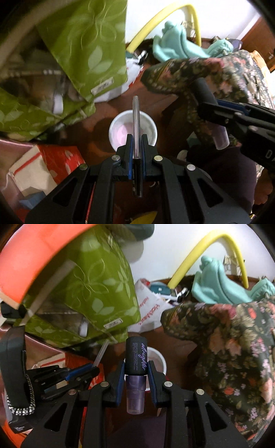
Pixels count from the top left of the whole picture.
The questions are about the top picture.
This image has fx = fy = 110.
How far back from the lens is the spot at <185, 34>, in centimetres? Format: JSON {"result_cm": 48.6}
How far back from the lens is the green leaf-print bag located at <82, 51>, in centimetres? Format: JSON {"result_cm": 12.6}
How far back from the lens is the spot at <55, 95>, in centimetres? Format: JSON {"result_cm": 20.5}
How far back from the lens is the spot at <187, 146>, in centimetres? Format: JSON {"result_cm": 60.2}
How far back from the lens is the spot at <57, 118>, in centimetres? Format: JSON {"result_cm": 23.2}
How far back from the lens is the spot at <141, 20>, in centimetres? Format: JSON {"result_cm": 52.3}
